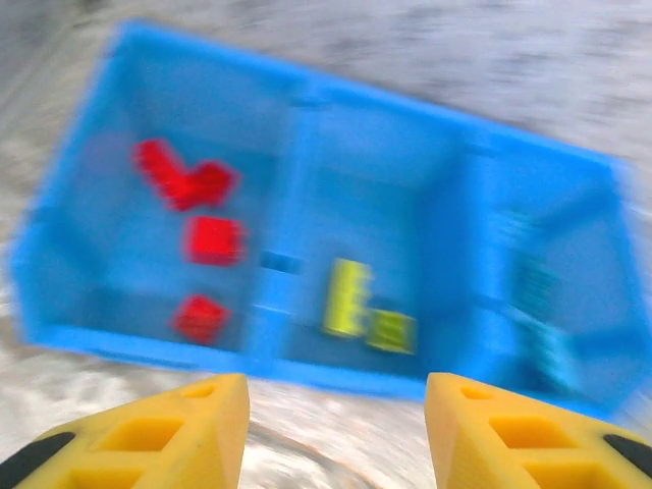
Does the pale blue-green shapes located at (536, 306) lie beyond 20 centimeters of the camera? Yes
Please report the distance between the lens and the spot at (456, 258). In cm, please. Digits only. 32.6
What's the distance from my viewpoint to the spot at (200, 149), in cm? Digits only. 39.7
